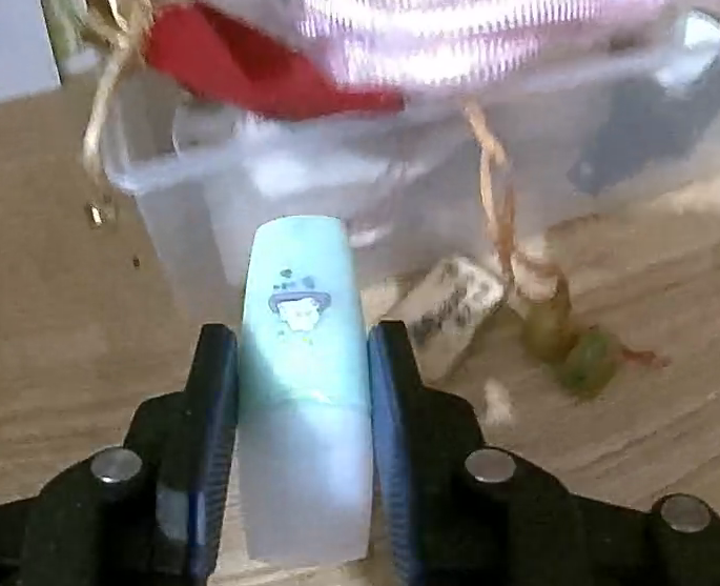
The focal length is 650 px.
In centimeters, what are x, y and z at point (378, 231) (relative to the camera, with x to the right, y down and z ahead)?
(0.6, -1.8, 19.1)

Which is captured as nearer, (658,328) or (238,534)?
(238,534)

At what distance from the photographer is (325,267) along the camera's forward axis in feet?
0.423

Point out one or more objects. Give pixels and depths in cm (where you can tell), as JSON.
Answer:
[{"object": "clear plastic bin", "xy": [697, 105]}, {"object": "pale mint highlighter-like tube", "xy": [305, 342], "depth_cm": 11.8}]

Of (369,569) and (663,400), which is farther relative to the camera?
(663,400)

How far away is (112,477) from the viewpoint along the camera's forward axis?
78mm

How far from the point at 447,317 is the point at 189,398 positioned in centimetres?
11.1

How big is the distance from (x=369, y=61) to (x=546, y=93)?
0.052 metres

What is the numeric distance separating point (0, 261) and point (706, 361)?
0.252 meters

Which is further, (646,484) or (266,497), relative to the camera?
(646,484)

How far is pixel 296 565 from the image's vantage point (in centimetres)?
11.5

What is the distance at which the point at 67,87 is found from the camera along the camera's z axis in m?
0.279

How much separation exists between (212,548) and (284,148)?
0.315ft

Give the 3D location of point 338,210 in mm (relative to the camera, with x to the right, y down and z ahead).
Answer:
(-6, -22, 176)

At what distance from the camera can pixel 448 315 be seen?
0.196 m

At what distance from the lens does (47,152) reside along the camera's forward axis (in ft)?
0.818

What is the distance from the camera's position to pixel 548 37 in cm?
15.2

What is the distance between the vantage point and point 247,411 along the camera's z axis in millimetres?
113
